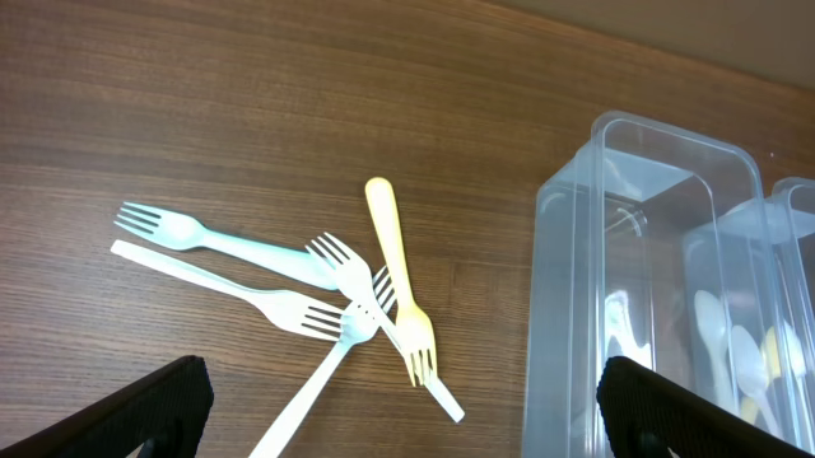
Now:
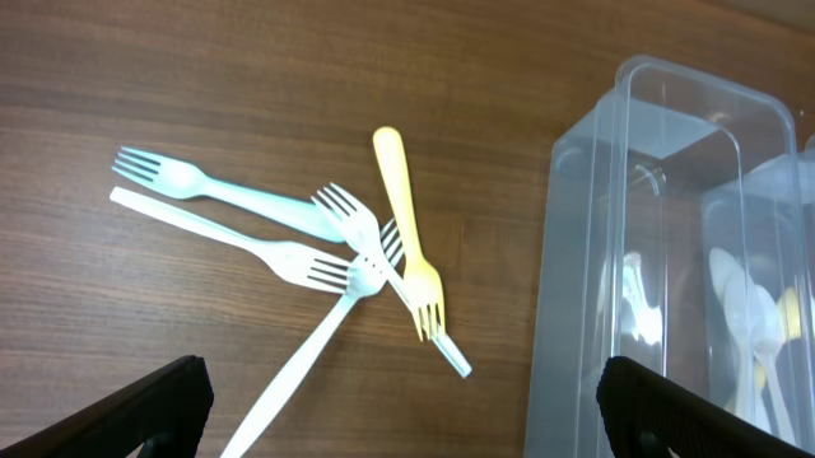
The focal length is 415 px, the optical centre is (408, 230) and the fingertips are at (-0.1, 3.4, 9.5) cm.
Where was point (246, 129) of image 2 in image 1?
[244, 181]
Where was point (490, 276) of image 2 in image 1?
[481, 319]
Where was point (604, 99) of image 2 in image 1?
[582, 150]
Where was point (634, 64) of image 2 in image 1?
[608, 119]
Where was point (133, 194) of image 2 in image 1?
[133, 246]
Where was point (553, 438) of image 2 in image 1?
out of view
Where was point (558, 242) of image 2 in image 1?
[545, 284]
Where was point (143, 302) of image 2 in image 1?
[139, 352]
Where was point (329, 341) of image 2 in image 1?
[324, 388]
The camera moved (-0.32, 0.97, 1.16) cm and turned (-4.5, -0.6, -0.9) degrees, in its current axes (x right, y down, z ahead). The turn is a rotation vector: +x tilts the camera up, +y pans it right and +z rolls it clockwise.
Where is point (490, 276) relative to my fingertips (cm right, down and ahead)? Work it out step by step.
Same point in image 1: (481, 319)
Lens distortion: small
Corrected for the turn = (481, 319) rotated by (4.5, 0.6, 0.9) degrees = (483, 287)
Parallax in y = 287 - 276 = 11 px
Pixels from centre = 287 - 230 = 57 px
Depth = (focal length * move down - pixels from centre * move ahead) / parallax = (415 * 0.97 - 57 * 1.16) / 11 = (402.55 - 66.12) / 11 = 336.43 / 11 = 30.6 cm
Right of the camera = (x - centre x) * depth / focal length = (490 - 408) * 30.6 / 415 = 6.0 cm
Down from the camera = (y - centre y) * depth / focal length = (276 - 230) * 30.6 / 415 = 3.4 cm
Offset = (right, down, depth) - fingertips = (6.0, 3.4, 30.6) - (-0.1, 3.4, 9.5) = (6.1, 0.0, 21.1) cm
If I closed now, would that point be between the fingertips? no
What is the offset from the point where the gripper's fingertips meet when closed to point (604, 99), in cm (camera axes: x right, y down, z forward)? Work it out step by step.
Same point in image 1: (582, 150)
Lens distortion: small
Corrected for the turn = (582, 150) rotated by (4.5, 0.6, 0.9) degrees = (592, 118)
Parallax in y = 118 - 99 = 19 px
Pixels from centre = 118 - 230 = -112 px
Depth = (focal length * move down - pixels from centre * move ahead) / parallax = (415 * 0.97 - (-112) * 1.16) / 19 = (402.55 - (-129.92)) / 19 = 532.47 / 19 = 28.0 cm
Right of the camera = (x - centre x) * depth / focal length = (604 - 408) * 28.0 / 415 = 13.2 cm
Down from the camera = (y - centre y) * depth / focal length = (99 - 230) * 28.0 / 415 = -8.8 cm
Offset = (right, down, depth) - fingertips = (13.2, -8.8, 28.0) - (-0.1, 3.4, 9.5) = (13.3, -12.2, 18.5) cm
If I closed now, would that point be between the fingertips? no
